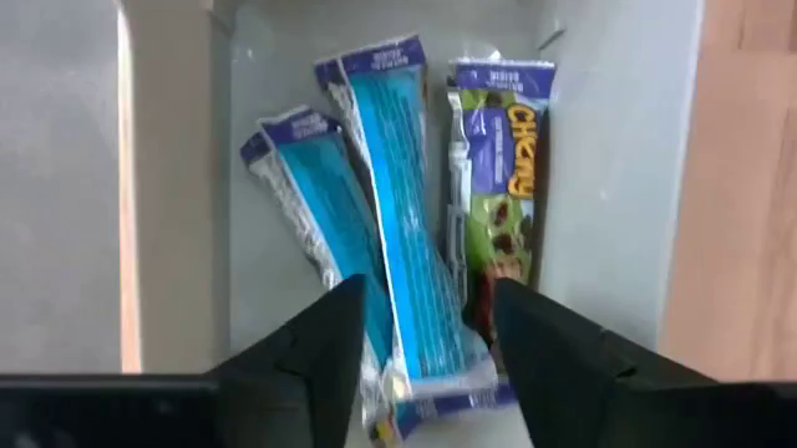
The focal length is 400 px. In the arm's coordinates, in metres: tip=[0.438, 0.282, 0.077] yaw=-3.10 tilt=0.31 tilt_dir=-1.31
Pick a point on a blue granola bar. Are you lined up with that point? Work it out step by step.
Blue granola bar: pixel (399, 237)
Where the gripper would land: (437, 286)
Gap right in the picture ≈ -0.012 m
Gap up in the picture ≈ 0.016 m
Picture right, in the arm's axes = (cos(yaw), sin(yaw)) = (cos(-3.10), sin(-3.10)) = (-0.999, -0.042)
Picture up, in the arm's axes = (-sin(yaw), cos(yaw)) = (0.042, -0.999)
Move = gap right × picture right + gap up × picture up = -0.012 × (-0.999, -0.042) + 0.016 × (0.042, -0.999) = (0.013, -0.015) m
New position = tip + move = (0.438, 0.282) + (0.013, -0.015) = (0.451, 0.267) m
Distance to move = √(0.013² + (-0.015)²) = 0.01985 m
Lined up (within 0.02 m)? 0.01985 < 0.02, so yes
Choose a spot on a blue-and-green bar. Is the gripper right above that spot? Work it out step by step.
Blue-and-green bar: pixel (504, 176)
Where the gripper would land: (437, 286)
Gap right in the picture ≈ 0.023 m
Gap up in the picture ≈ 0.036 m
Picture right, in the arm's axes = (cos(yaw), sin(yaw)) = (cos(-3.10), sin(-3.10)) = (-0.999, -0.042)
Picture up, in the arm's axes = (-sin(yaw), cos(yaw)) = (0.042, -0.999)
Move = gap right × picture right + gap up × picture up = 0.023 × (-0.999, -0.042) + 0.036 × (0.042, -0.999) = (-0.021, -0.037) m
New position = tip + move = (0.438, 0.282) + (-0.021, -0.037) = (0.417, 0.245) m
Distance to move = √((-0.021)² + (-0.037)²) = 0.043 m
Lined up (within 0.02 m)? 0.043 ≥ 0.02, so no
